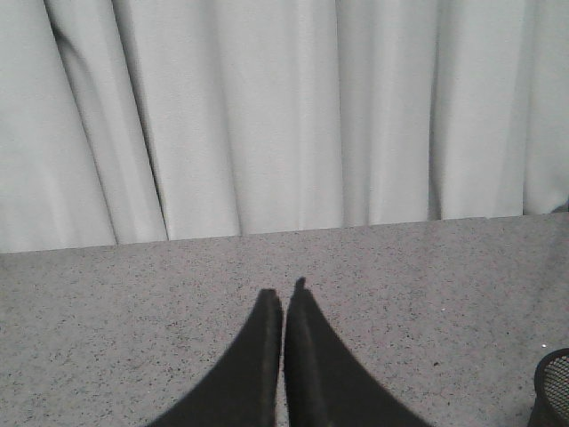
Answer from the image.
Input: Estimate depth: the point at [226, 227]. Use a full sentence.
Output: The range from the camera to the point at [226, 227] is 64.1 cm.
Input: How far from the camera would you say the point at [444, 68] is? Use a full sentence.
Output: Seen from the camera, the point at [444, 68] lies at a depth of 60.5 cm.
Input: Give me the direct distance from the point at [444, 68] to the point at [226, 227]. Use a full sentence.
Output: The distance separating the point at [444, 68] and the point at [226, 227] is roughly 37.8 cm.
